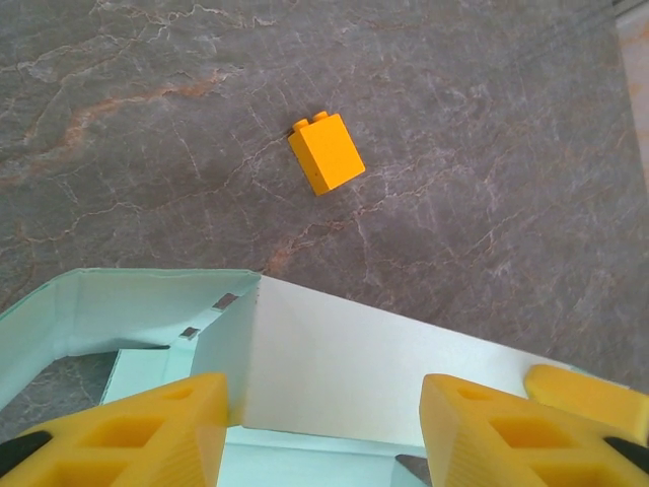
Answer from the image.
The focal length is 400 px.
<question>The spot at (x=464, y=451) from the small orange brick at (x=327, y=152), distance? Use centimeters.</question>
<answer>~19 centimeters</answer>
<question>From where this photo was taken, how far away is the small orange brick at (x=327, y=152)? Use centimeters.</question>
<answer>~23 centimeters</answer>
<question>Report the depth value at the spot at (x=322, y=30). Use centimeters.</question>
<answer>~26 centimeters</answer>
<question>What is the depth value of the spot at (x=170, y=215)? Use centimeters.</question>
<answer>~19 centimeters</answer>
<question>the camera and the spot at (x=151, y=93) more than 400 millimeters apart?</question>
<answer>no</answer>
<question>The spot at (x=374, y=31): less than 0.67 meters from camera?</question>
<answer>yes</answer>
